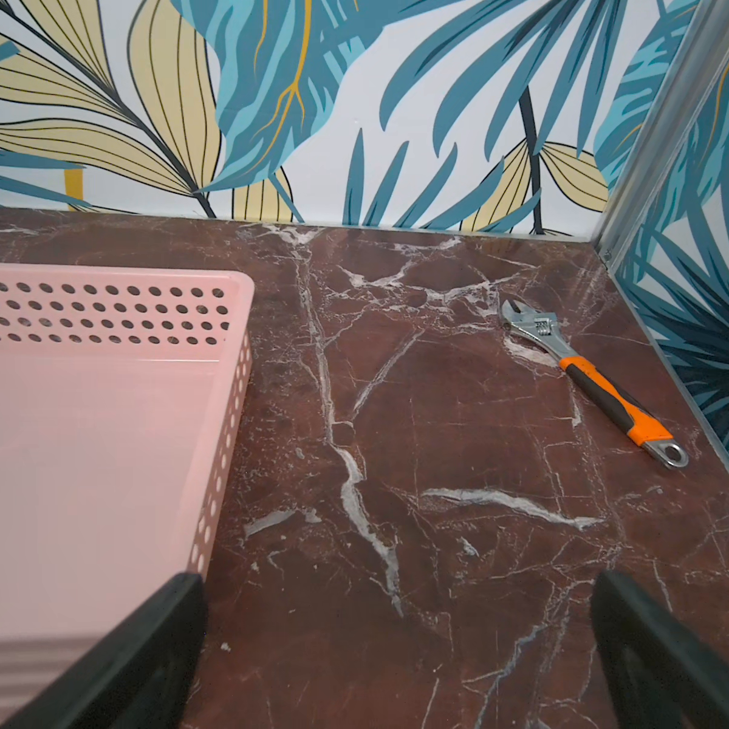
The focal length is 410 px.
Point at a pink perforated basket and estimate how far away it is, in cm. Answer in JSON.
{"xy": [33, 396], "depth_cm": 31.0}
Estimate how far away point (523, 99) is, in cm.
46.2
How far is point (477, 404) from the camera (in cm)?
35.2
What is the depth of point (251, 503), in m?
0.276
